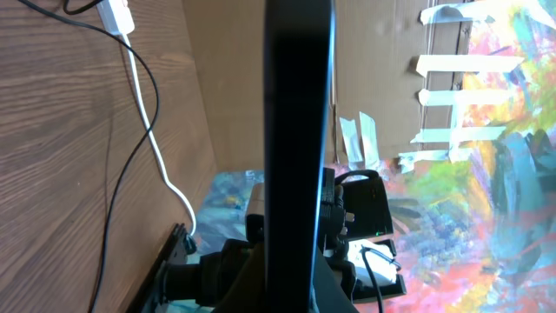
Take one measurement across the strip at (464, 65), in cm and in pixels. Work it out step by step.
Actual size ≈ 32.8 cm
Endpoints: (417, 65), (516, 65)
Size in the image = 516 - 417 = 99 px
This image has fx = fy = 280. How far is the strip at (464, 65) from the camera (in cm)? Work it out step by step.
Distance = focal length · actual size / size in the image = 280 · 32.8 / 99 = 92.8 cm
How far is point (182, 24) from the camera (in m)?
0.824
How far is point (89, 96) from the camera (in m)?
0.413
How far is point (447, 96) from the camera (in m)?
0.937
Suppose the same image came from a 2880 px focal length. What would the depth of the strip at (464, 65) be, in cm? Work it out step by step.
Distance = focal length · actual size / size in the image = 2880 · 32.8 / 99 = 954.2 cm
